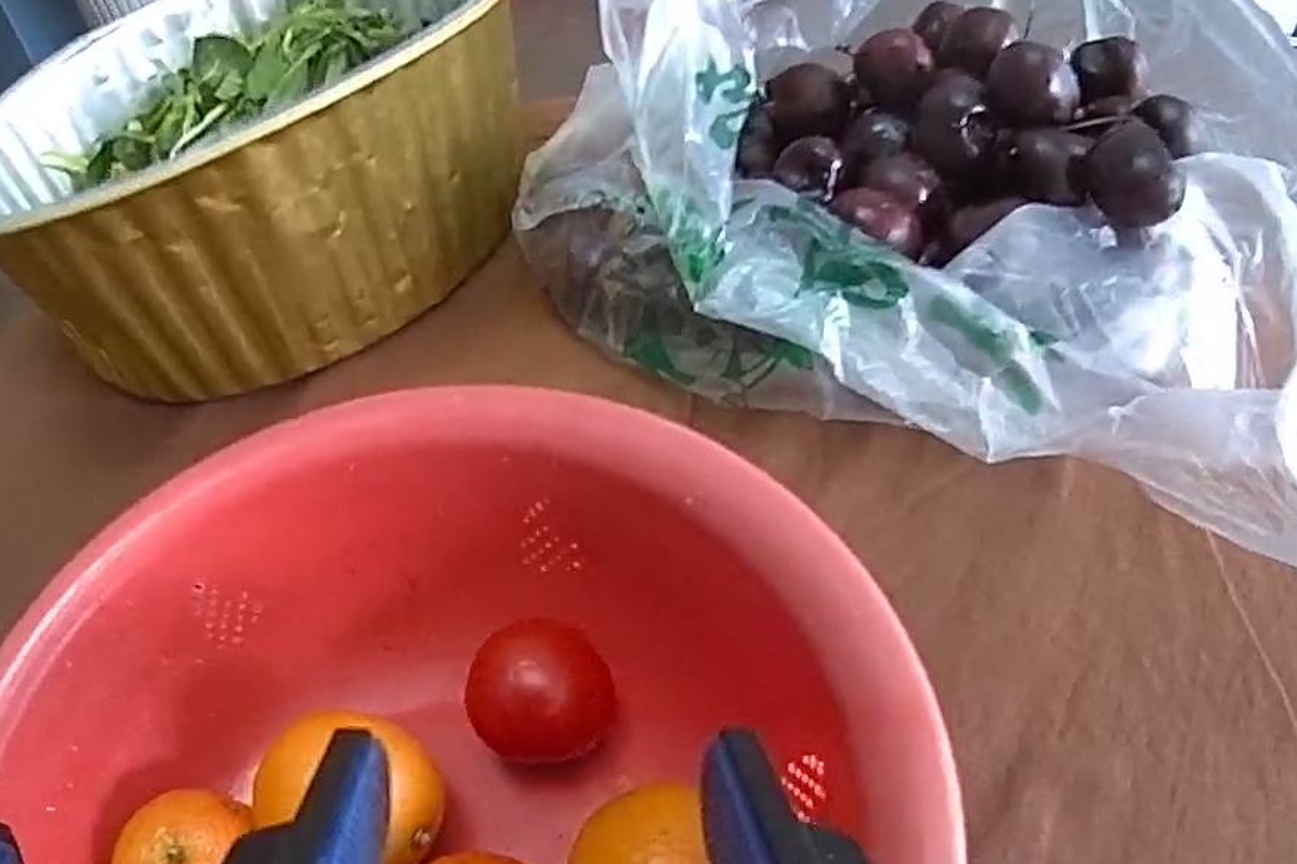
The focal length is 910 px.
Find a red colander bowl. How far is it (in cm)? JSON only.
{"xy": [345, 554], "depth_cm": 20.7}
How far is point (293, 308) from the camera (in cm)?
26.9
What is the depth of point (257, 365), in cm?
28.6
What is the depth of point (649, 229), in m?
0.25
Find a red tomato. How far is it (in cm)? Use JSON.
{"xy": [542, 701], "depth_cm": 17.9}
